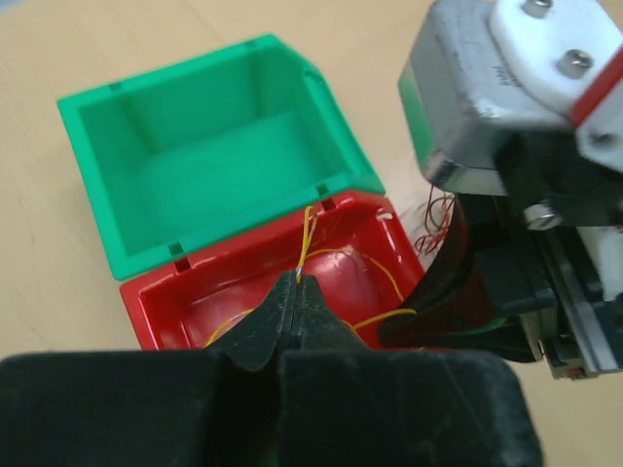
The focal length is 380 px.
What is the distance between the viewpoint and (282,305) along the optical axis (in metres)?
0.11

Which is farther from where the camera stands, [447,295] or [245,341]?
[447,295]

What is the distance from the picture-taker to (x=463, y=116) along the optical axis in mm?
73

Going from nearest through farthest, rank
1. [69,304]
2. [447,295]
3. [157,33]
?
[447,295]
[69,304]
[157,33]

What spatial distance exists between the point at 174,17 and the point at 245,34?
0.07m

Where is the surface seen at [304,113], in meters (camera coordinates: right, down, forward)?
(-0.008, -0.100, 0.302)

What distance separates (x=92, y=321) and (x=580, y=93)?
29.6 cm

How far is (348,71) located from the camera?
1.111 ft

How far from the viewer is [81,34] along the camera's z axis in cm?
32.5

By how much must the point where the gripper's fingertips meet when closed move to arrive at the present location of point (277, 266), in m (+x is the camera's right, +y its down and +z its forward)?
(-0.020, 0.003, 0.119)

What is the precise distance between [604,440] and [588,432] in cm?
1.3

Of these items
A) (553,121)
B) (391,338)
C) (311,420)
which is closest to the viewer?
(311,420)

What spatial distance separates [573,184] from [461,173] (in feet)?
0.07

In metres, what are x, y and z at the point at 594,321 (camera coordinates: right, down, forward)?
(0.077, 0.023, 0.103)

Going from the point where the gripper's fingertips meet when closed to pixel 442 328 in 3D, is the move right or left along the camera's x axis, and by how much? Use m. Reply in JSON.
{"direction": "right", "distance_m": 0.061}

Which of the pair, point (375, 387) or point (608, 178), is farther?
point (608, 178)

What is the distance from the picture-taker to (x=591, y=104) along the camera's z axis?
7.0 centimetres

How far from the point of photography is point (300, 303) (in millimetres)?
108

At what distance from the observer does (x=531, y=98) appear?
7.4 cm

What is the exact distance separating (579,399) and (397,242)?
18.7 cm

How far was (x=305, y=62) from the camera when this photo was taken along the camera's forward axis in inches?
10.46

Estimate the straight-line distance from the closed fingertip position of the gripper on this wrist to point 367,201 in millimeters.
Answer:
98

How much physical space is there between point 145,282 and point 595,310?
19.6 centimetres

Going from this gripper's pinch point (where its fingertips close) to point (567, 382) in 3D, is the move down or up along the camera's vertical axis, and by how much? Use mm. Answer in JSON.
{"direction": "down", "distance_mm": 92}

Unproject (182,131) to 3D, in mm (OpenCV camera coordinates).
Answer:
(-97, -79, 280)

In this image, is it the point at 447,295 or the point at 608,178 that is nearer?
the point at 608,178

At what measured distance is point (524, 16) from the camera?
0.08 meters
